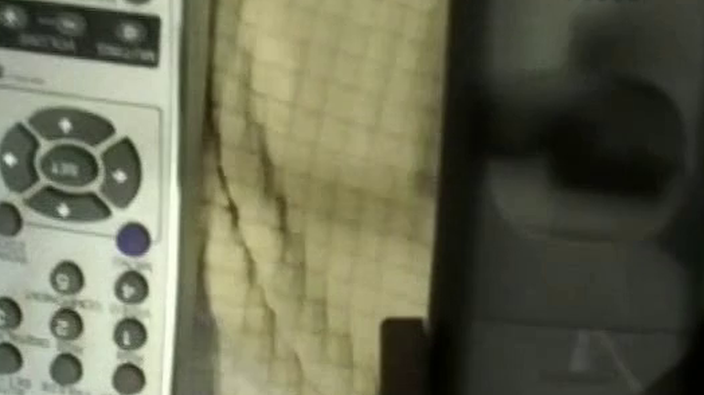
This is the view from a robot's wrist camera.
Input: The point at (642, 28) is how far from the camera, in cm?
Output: 16 cm.
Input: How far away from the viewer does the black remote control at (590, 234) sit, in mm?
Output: 164 mm.
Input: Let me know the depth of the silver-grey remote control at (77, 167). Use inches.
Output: 8 in.
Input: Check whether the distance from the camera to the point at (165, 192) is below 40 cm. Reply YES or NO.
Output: YES.
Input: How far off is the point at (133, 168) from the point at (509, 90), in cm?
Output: 8 cm.
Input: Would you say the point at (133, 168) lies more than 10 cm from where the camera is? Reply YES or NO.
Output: YES.
